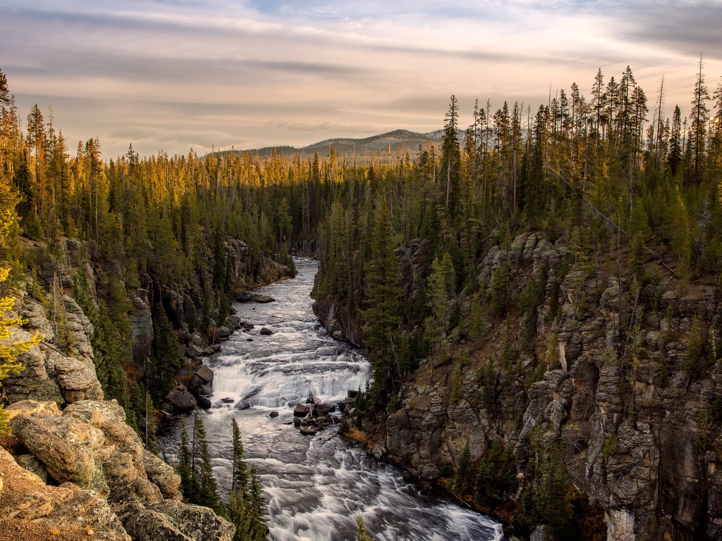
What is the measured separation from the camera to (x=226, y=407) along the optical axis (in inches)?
1997

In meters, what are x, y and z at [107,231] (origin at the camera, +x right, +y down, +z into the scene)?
(-35.17, -5.38, 70.84)

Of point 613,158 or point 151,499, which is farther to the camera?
point 613,158

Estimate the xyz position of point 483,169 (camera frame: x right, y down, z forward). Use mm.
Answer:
(16263, -13462, 72169)

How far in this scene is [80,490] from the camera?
49.2 feet

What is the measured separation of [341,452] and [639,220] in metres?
28.6

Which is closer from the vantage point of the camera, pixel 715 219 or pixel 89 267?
pixel 715 219

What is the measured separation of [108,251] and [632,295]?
56954 millimetres

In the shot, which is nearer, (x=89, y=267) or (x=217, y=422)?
(x=217, y=422)

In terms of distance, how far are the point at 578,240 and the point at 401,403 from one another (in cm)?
1878

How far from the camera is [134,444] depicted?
2152 cm

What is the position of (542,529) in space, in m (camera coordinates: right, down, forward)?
(10.08, 14.50, 30.47)

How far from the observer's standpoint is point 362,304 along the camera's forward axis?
6766 cm

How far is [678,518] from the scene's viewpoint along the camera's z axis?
91.8ft

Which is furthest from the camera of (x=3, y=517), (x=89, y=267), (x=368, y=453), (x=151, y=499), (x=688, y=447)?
(x=89, y=267)

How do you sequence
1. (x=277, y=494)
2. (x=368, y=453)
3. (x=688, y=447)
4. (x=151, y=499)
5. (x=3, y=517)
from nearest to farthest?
(x=3, y=517)
(x=151, y=499)
(x=688, y=447)
(x=277, y=494)
(x=368, y=453)

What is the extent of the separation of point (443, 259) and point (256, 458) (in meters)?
24.3

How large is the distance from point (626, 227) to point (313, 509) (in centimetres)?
3115

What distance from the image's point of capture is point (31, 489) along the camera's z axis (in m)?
14.2

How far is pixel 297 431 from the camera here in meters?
45.5

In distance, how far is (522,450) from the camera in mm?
35101

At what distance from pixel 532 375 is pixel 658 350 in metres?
8.69

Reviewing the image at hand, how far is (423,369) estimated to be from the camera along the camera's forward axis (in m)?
47.2
